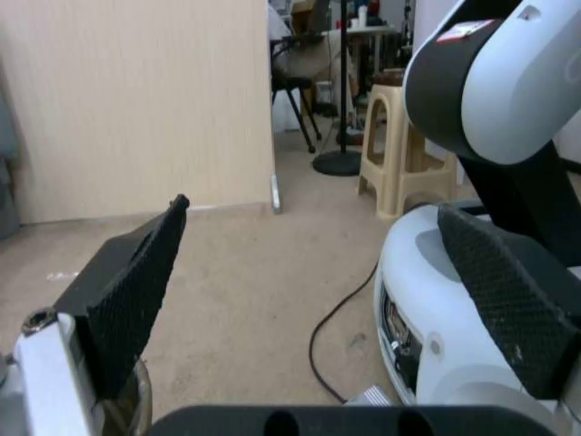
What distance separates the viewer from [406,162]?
1.262 m

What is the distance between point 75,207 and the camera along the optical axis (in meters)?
1.348

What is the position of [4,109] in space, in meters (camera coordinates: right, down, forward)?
(-1.168, -0.329, 1.176)

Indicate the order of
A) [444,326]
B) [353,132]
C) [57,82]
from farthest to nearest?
1. [353,132]
2. [57,82]
3. [444,326]

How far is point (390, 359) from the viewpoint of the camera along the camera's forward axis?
57.5cm

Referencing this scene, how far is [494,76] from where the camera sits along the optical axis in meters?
0.348

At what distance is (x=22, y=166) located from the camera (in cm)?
127.7

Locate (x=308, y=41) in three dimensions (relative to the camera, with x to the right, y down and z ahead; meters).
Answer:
(0.110, -0.888, 1.971)

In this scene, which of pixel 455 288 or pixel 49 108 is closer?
pixel 455 288

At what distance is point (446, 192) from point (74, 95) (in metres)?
1.629

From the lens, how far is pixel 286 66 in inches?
78.45

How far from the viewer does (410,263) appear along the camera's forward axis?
1.812 ft

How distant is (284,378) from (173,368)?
0.861 feet

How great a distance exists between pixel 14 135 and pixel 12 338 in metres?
0.788

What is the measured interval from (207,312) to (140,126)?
812 millimetres

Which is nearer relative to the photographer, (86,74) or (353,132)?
(86,74)

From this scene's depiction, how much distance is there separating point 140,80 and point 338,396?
1225 millimetres

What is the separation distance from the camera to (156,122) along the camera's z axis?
51.16 inches

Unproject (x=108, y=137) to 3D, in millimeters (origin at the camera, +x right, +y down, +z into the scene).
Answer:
(-819, -267, 1291)

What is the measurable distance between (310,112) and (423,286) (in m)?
2.517

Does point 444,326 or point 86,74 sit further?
point 86,74

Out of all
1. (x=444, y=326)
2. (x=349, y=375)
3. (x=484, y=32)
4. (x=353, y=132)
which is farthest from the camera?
(x=353, y=132)

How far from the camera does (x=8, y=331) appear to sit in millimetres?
792
